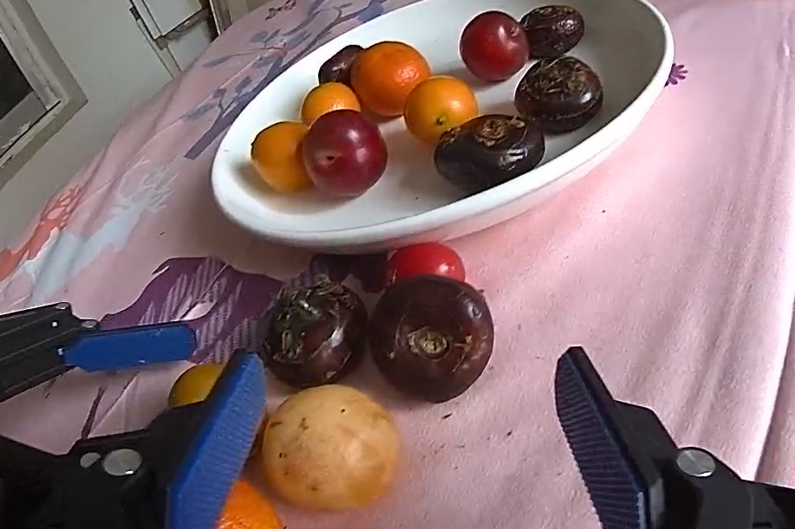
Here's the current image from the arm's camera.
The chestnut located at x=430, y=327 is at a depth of 0.16 m.
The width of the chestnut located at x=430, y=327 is 0.04 m.
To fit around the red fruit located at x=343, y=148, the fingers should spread 0.04 m.
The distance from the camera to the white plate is 0.26 m.
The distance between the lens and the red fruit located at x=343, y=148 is 0.24 m.
